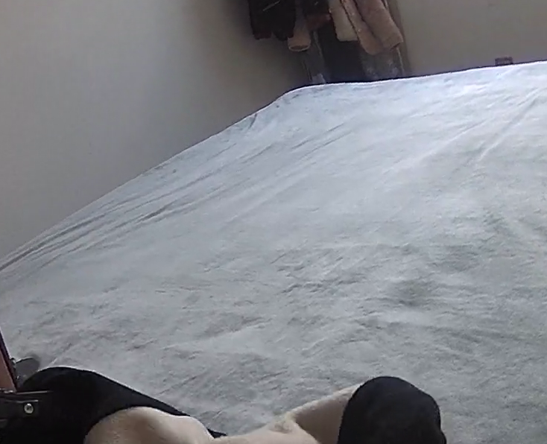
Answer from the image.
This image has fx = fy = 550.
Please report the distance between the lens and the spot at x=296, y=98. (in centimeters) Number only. 178.0
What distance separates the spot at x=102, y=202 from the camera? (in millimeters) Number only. 1309
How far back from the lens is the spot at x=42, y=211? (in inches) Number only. 73.2
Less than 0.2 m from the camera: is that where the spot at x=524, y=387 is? Nope
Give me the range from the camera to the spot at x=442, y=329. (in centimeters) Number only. 35.3
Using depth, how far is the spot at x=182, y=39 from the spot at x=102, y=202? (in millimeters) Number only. 1277
